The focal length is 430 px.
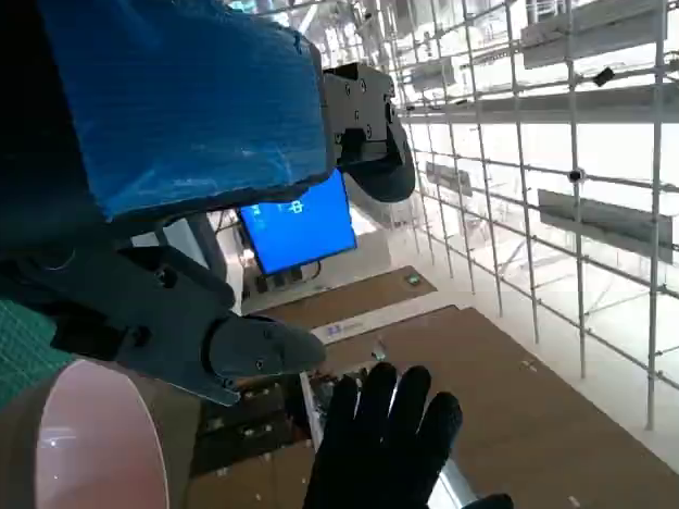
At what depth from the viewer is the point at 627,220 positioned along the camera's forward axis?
258.2 centimetres

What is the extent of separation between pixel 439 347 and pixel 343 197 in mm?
2078

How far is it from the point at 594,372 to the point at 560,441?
83.0 cm

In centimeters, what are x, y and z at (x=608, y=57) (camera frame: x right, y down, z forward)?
(152.3, -111.5, 241.3)

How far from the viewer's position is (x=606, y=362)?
284.2 cm

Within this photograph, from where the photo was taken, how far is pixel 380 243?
4.328 metres

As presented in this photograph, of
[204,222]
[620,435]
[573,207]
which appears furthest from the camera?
[573,207]

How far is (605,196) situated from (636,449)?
1491mm

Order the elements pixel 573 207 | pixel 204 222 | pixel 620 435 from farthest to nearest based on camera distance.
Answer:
pixel 573 207, pixel 620 435, pixel 204 222

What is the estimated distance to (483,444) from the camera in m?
2.223

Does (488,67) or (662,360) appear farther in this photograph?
(488,67)

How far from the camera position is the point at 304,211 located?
4.213 feet

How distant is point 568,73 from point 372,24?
7.621ft

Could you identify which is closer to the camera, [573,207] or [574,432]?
[574,432]

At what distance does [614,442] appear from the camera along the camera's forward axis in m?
2.126

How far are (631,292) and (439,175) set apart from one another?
2.216m

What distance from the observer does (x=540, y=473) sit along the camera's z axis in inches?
79.55

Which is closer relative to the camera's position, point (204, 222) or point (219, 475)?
point (204, 222)

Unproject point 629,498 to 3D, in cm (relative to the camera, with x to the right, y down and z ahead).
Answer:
(128.1, 107.7, 186.5)

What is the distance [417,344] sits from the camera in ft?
10.259

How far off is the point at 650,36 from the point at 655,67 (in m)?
0.157

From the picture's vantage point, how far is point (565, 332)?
3.180m

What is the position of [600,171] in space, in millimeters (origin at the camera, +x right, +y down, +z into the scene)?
(1653, -527, 2700)
